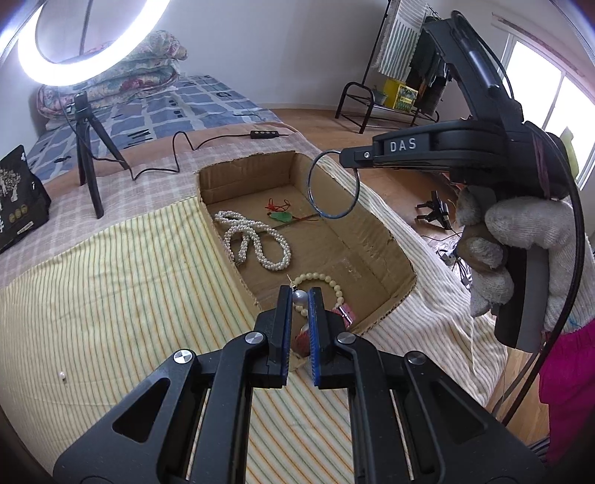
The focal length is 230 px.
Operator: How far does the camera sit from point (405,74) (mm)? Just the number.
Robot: 1565
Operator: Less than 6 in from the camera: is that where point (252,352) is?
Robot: Yes
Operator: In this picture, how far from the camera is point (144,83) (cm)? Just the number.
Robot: 67.2
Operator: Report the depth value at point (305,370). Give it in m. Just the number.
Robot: 0.196
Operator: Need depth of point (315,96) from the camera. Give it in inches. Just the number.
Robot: 70.2
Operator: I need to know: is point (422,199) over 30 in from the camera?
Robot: Yes
